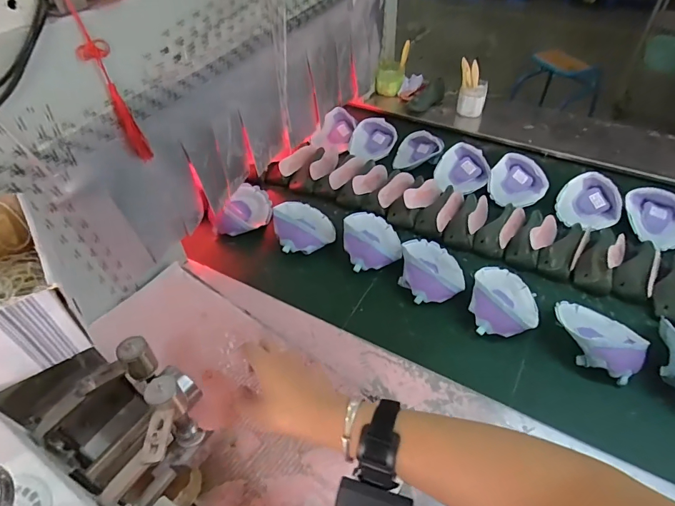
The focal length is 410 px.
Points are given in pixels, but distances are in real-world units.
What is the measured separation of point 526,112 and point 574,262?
694mm

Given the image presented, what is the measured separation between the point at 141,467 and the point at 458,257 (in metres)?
0.70

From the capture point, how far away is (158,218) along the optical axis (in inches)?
30.50

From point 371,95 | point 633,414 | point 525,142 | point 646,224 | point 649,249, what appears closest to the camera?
point 633,414

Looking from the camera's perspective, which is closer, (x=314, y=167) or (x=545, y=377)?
(x=545, y=377)

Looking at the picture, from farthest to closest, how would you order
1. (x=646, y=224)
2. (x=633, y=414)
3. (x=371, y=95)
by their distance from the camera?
1. (x=371, y=95)
2. (x=646, y=224)
3. (x=633, y=414)

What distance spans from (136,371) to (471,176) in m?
0.89

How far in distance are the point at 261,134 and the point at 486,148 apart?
2.129ft

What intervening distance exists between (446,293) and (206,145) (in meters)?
0.55

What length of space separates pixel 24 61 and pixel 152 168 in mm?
231

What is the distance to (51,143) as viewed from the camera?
0.57 metres

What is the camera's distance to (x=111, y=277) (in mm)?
731

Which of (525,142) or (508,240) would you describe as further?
(525,142)

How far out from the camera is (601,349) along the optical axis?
66.7cm

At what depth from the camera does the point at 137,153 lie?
0.67 metres

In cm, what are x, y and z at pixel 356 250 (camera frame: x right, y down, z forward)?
(4.2, -0.6, 84.4)

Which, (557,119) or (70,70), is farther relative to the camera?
(557,119)

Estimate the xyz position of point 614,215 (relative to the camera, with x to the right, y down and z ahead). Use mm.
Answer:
(677, -90, 970)

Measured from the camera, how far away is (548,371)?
0.70 metres

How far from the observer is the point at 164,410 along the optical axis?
0.41 meters

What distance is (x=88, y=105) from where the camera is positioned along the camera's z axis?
598mm

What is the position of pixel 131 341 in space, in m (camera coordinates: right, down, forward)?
(-0.219, 0.095, 0.451)

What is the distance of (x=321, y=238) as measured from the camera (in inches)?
35.15
